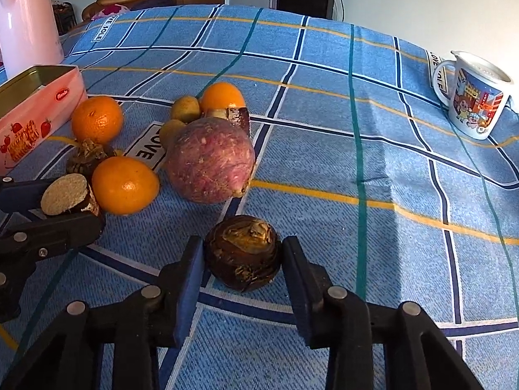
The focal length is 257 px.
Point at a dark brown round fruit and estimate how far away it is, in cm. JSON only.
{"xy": [244, 252], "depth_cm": 10.9}
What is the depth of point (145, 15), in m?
0.398
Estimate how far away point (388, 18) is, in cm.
102.0
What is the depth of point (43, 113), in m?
0.188
